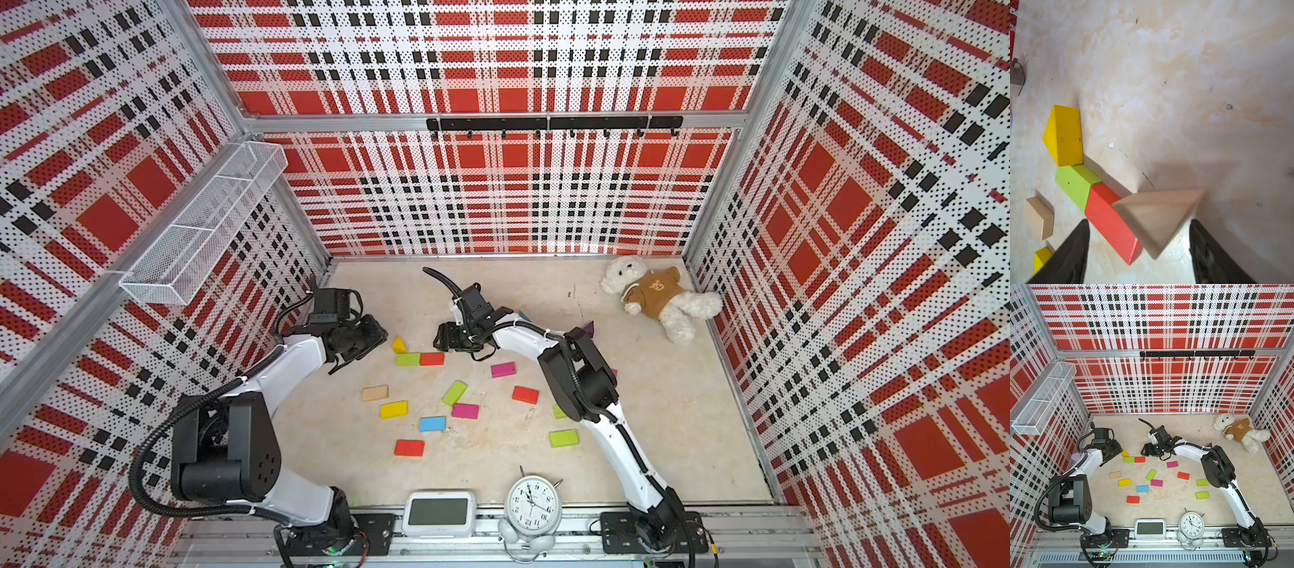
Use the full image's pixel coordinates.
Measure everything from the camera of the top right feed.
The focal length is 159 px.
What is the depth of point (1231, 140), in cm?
9.1
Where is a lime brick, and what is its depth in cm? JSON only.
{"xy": [1077, 184], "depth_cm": 15.5}
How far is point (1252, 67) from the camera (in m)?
0.086
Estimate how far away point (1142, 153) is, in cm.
12.8
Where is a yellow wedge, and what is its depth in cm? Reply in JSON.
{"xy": [1064, 135], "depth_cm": 16.0}
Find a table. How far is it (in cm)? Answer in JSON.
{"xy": [1227, 98], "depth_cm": 9.3}
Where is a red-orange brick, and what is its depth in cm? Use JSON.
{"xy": [1112, 221], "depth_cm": 12.7}
